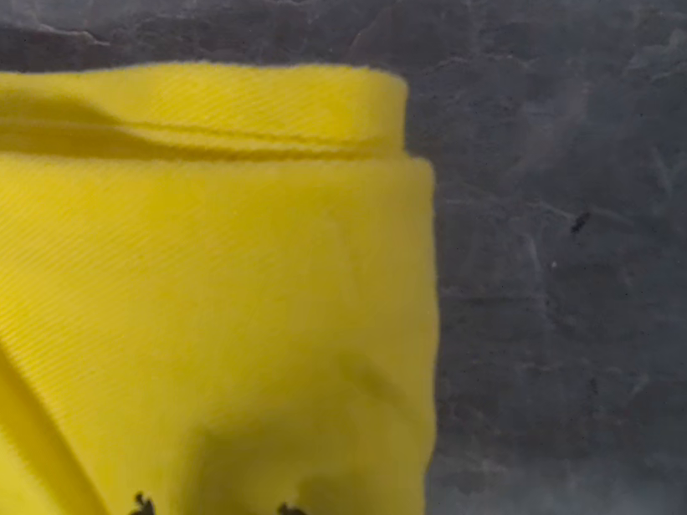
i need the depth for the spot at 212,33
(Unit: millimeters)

151 millimeters from the camera.

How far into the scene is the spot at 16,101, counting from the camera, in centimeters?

Looks like 12.7 centimeters.

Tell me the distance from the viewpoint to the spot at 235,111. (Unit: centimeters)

Close to 12.6 centimeters.

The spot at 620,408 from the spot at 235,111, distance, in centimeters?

roughly 11.2 centimeters

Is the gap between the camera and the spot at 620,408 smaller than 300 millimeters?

yep

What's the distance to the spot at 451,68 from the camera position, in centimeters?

The depth is 15.2 centimeters.

